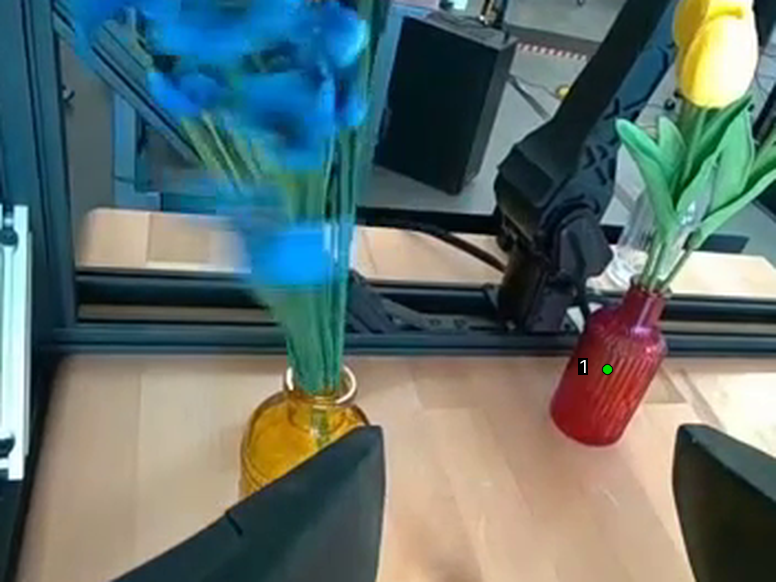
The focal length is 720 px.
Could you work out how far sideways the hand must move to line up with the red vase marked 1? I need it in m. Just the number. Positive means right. 0.091
